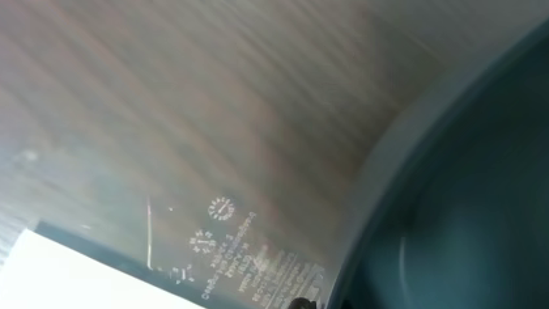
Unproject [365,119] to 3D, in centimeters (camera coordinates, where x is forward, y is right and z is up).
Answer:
(18.6, 4.1, 1.5)

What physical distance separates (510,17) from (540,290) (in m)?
0.134

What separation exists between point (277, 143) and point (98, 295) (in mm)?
92

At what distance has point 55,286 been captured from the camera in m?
0.166

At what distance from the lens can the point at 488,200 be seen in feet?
0.423

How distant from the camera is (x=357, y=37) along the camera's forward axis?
0.610 feet

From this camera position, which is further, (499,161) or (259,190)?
(259,190)

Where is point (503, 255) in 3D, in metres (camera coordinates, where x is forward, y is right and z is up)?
(0.131, 0.076, -0.033)

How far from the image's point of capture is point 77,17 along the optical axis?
16.9 cm

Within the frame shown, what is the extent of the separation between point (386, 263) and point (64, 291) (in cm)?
12.2

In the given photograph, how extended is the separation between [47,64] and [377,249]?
13.7cm

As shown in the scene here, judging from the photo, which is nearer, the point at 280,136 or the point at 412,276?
the point at 412,276

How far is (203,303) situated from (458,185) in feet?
0.364

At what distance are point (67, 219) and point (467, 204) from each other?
0.145 m

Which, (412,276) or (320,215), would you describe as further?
(320,215)

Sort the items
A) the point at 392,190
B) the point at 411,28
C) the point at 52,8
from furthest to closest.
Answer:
the point at 411,28
the point at 52,8
the point at 392,190

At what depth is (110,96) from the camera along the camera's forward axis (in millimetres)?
170

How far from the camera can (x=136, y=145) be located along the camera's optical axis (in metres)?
0.172

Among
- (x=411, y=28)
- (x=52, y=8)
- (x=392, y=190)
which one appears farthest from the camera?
(x=411, y=28)

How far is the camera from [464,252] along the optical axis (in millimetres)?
130

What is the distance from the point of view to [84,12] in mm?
169

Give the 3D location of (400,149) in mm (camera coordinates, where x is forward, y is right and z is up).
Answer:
(181, 55, 2)

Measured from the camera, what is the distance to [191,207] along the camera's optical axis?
174 mm
